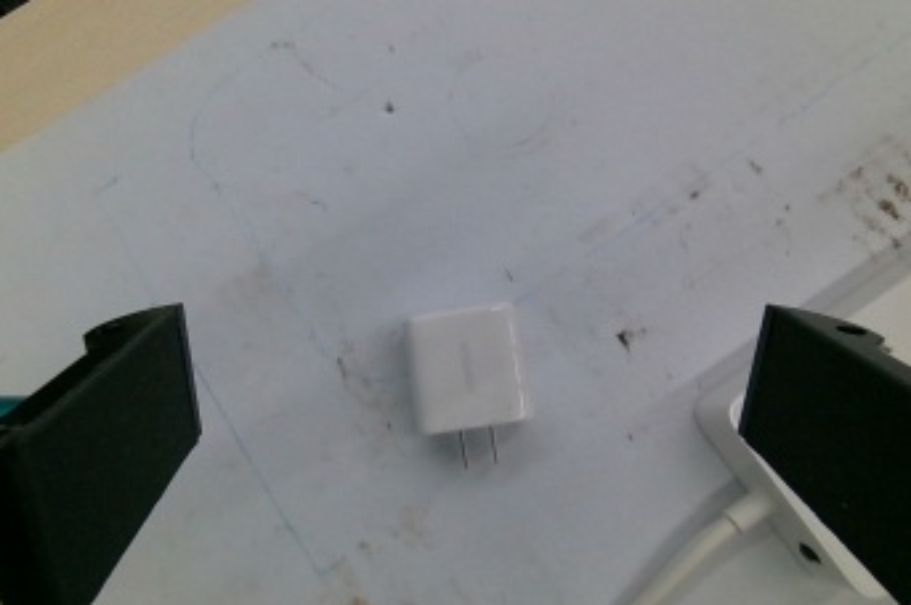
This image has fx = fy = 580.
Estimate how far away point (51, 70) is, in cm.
29.6
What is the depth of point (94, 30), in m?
0.298
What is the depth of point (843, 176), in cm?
26.4
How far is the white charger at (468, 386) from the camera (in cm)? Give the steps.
Actual span ≈ 4.3 cm
Opposite edges: (415, 397), (522, 377)
Span in the image = √((522 − 415)² + (397 − 377)²) = 109 px
Depth = focal length × actual span / span in the image = 580 × 4.3 / 109 = 22.9 cm
